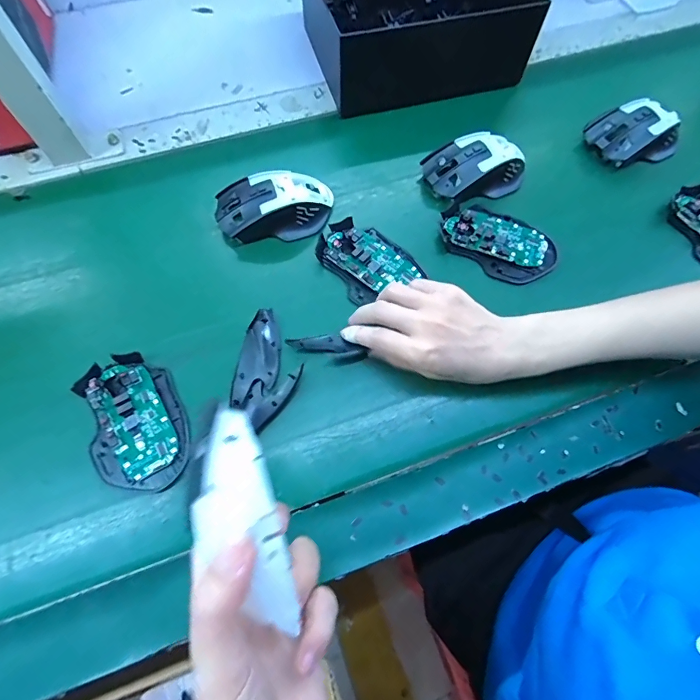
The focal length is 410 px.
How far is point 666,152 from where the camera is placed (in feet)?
1.477

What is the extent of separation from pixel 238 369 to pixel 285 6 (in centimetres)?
54.9

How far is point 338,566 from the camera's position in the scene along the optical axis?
0.299 metres

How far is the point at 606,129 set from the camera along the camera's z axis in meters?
0.433

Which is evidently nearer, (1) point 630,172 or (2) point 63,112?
(2) point 63,112

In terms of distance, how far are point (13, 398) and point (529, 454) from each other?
442 millimetres

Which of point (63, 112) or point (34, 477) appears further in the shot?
point (63, 112)

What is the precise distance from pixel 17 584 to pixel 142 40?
61.1 cm

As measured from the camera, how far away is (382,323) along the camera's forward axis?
12.85 inches

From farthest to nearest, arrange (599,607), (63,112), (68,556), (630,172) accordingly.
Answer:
(630,172) → (63,112) → (68,556) → (599,607)

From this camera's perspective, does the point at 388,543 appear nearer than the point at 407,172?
Yes

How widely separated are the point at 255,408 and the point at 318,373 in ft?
0.197

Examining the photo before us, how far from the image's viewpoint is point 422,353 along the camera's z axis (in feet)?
1.002

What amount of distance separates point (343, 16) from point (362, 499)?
56.1 centimetres

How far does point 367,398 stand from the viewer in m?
0.350

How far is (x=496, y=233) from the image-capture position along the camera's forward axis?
403 mm

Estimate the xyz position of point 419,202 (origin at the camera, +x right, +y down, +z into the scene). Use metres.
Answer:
(0.073, -0.156, 0.433)

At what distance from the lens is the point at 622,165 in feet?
1.458

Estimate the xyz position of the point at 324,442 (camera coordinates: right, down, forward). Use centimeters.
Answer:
(-2.1, 7.6, 33.9)

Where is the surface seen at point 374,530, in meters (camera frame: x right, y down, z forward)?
(0.018, 0.136, 0.309)

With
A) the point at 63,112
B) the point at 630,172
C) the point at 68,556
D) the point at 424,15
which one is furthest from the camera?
the point at 424,15

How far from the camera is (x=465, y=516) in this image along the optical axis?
314 mm

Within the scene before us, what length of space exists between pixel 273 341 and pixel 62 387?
198 mm
